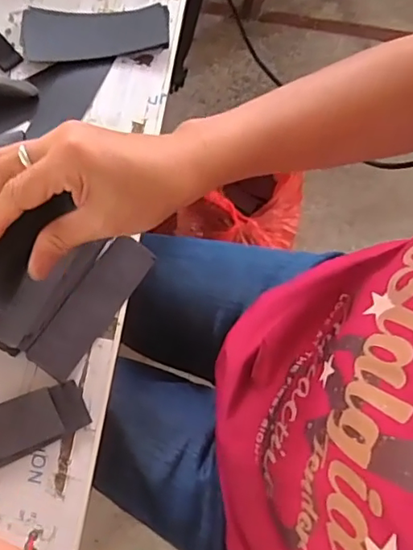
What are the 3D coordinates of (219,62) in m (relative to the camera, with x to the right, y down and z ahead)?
(0.019, -0.560, 1.498)

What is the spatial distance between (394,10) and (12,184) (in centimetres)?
160.0

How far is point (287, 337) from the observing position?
464 millimetres

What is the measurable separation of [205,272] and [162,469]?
0.710ft

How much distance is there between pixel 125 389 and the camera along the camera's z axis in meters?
0.579

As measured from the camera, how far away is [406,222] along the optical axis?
133.6 centimetres

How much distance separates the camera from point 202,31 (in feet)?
5.131

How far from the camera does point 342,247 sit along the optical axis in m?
1.367

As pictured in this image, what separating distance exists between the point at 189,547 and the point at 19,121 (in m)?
0.470

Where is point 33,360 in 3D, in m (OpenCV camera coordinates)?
(-0.157, 0.078, 0.468)

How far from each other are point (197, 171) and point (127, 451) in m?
0.321

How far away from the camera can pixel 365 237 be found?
4.419ft

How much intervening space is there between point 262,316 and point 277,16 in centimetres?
128.6

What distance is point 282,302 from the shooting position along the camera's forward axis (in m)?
0.498

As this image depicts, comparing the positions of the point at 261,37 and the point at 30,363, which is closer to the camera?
the point at 30,363

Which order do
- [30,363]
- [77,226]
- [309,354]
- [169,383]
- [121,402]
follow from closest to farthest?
[77,226], [309,354], [30,363], [121,402], [169,383]

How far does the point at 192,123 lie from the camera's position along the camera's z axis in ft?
1.173

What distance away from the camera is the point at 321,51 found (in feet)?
4.969

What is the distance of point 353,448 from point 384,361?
50 millimetres

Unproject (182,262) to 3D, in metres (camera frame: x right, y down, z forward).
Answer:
(-0.032, -0.012, 0.623)

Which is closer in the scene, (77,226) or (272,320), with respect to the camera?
(77,226)

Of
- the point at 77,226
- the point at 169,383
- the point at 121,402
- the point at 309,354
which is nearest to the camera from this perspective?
the point at 77,226

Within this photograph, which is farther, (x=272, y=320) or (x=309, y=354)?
(x=272, y=320)
